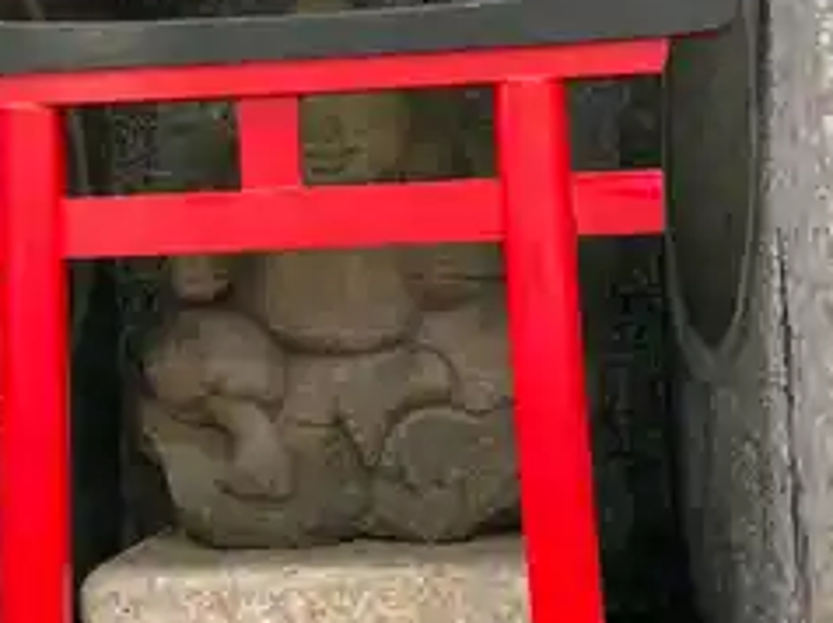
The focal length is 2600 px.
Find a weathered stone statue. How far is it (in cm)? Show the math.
Pixel: (341, 369)
Endpoints: (299, 544), (341, 5)
Apparent size = sqrt((341 - 299)^2 + (544 - 5)^2) = 541 px
Physical size: about 25.6 cm
Depth = focal length * physical size / apparent size = 2600 * 25.6 / 541 = 123.0 cm
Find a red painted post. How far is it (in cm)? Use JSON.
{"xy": [554, 439], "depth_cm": 99.3}
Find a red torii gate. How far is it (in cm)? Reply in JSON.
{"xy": [288, 222], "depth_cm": 102.7}
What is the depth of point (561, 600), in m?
0.99
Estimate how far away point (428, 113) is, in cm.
132.4
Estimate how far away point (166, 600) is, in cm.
112.8
